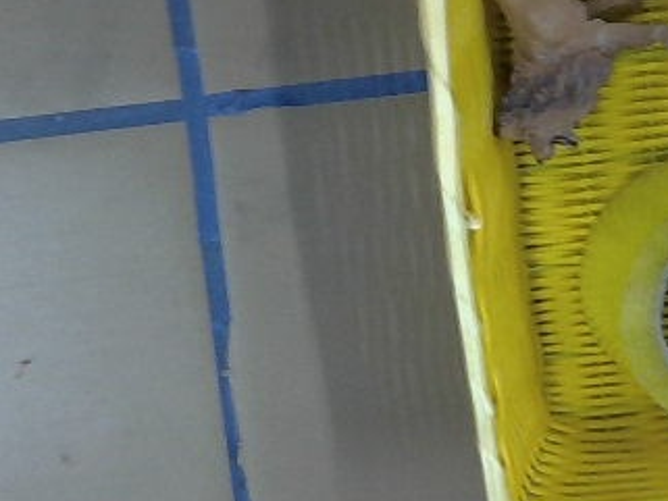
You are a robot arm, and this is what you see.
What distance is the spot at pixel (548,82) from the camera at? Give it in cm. 39
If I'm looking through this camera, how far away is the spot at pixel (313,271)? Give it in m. 0.45
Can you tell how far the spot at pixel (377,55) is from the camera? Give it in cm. 42
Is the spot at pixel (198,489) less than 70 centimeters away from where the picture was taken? Yes
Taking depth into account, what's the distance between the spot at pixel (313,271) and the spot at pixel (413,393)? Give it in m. 0.08
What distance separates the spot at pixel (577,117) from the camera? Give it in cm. 39
